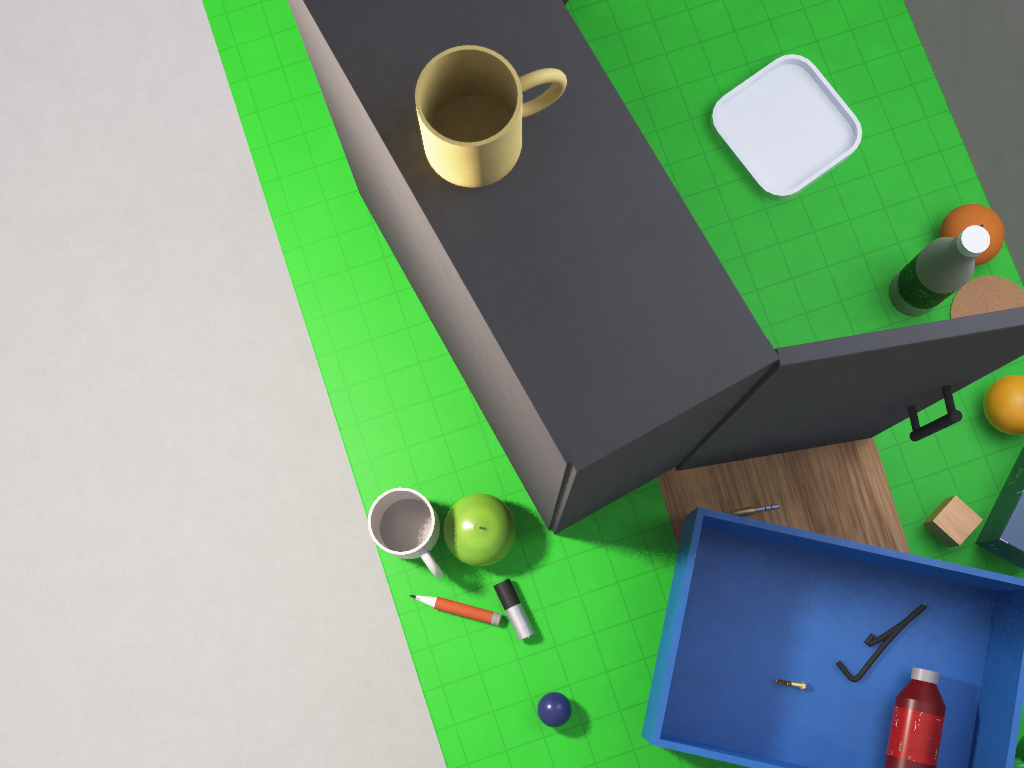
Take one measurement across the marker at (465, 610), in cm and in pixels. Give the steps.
True size ≈ 10.8 cm
Endpoints: (410, 595), (499, 619)
Size in the image = √((499 − 410)² + (619 − 595)²) = 92 px
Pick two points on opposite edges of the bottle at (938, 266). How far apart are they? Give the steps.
True size ≈ 5.8 cm
Endpoints: (924, 248), (956, 289)
Size in the image = √((956 − 924)² + (289 − 248)²) = 52 px
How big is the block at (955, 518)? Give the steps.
True size ≈ 4.9 cm
Endpoints: (938, 537), (966, 506)
Size in the image = √((966 − 938)² + (537 − 506)²) = 42 px
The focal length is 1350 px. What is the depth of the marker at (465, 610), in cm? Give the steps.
Distance from the camera = focal length × true size / size in the image = 1350 × 10.8 / 92 = 158.5 cm
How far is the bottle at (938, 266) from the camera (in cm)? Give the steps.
Distance from the camera = focal length × true size / size in the image = 1350 × 5.8 / 52 = 150.6 cm
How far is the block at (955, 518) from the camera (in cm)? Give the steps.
Distance from the camera = focal length × true size / size in the image = 1350 × 4.9 / 42 = 157.5 cm
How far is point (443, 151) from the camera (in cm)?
93.0
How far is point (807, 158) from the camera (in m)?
1.676
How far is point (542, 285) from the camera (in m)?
0.978
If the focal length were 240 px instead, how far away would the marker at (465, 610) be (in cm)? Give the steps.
Distance from the camera = focal length × true size / size in the image = 240 × 10.8 / 92 = 28.2 cm
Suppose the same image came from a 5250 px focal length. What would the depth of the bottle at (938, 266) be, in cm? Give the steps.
Distance from the camera = focal length × true size / size in the image = 5250 × 5.8 / 52 = 585.6 cm
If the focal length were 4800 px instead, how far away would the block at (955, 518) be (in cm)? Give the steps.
Distance from the camera = focal length × true size / size in the image = 4800 × 4.9 / 42 = 560.0 cm
